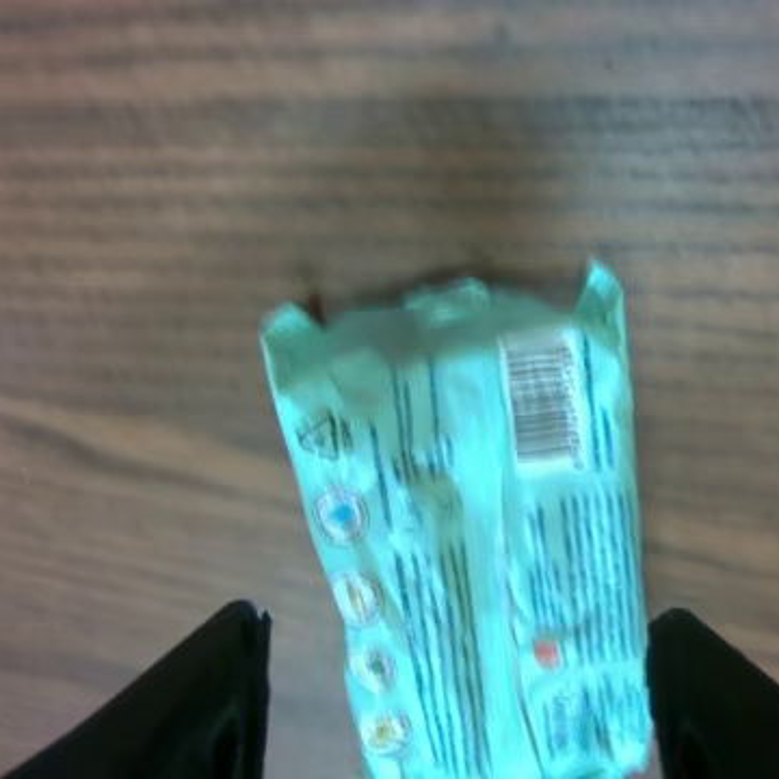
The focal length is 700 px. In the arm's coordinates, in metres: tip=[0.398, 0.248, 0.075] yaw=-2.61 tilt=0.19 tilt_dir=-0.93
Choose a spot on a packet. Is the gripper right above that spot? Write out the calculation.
Packet: pixel (461, 477)
Where the gripper would land: (482, 495)
Gap right in the image ≈ -0.004 m
Gap up in the image ≈ 0.005 m
Image right, in the arm's axes = (cos(yaw), sin(yaw)) = (cos(-2.61), sin(-2.61)) = (-0.862, -0.507)
Image up, in the arm's axes = (-sin(yaw), cos(yaw)) = (0.507, -0.862)
Move = gap right * image right + gap up * image up = -0.004 * (-0.862, -0.507) + 0.005 * (0.507, -0.862) = (0.006, -0.002) m
Goal = tip + move = (0.398, 0.248) + (0.006, -0.002) = (0.404, 0.246) m
Distance to move = sqrt(0.006^2 + (-0.002)^2) = 0.006 m
Lined up (within 0.02 m)? 0.006 < 0.02, so yes
